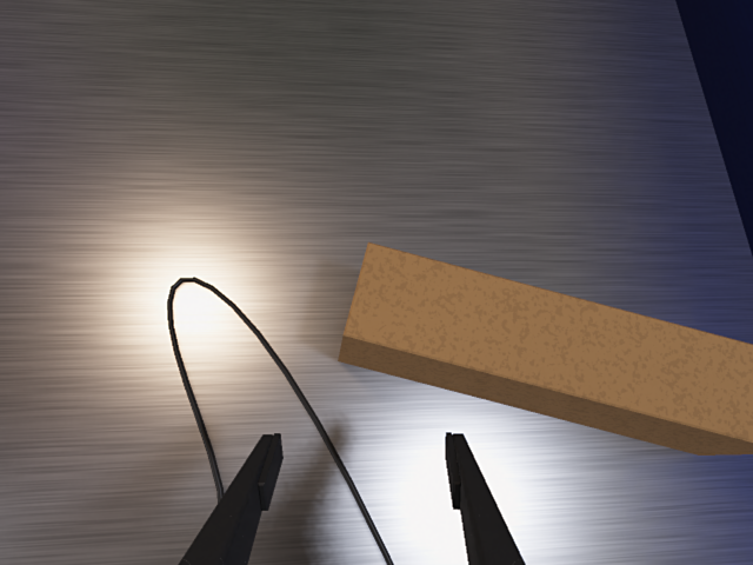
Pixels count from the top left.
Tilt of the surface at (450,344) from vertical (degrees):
90
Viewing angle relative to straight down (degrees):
20
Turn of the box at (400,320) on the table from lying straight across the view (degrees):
14
